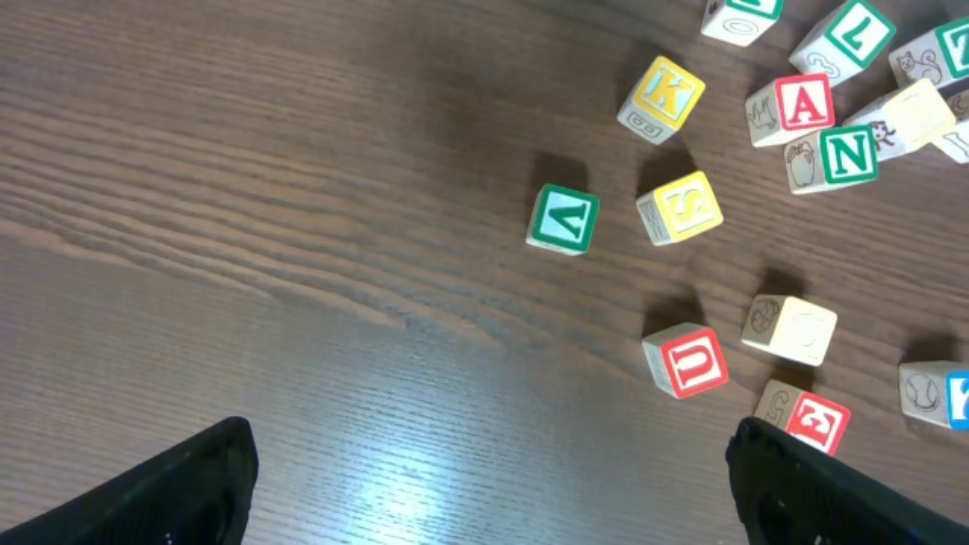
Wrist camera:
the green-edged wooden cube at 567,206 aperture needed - 0.032 m.
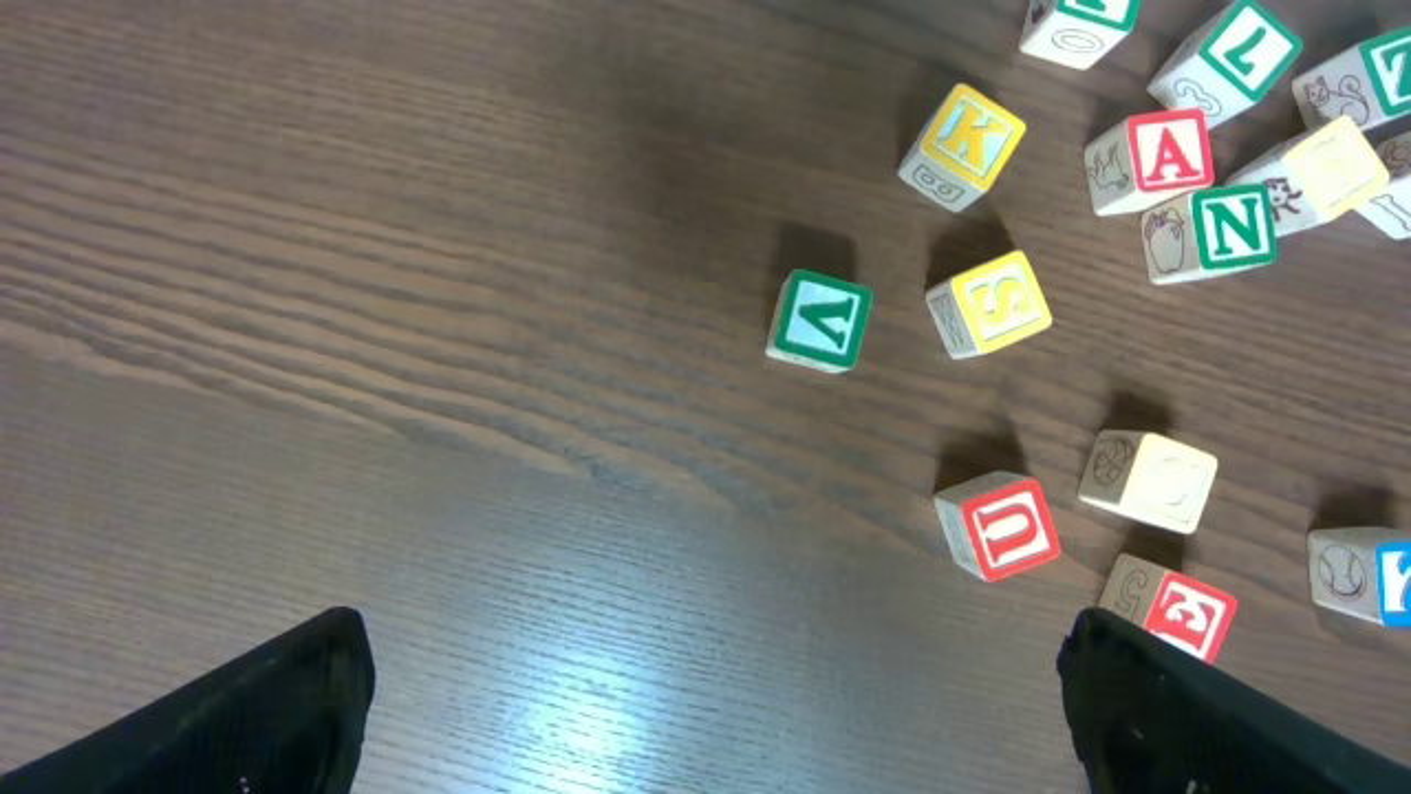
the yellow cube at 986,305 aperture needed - 0.038 m.
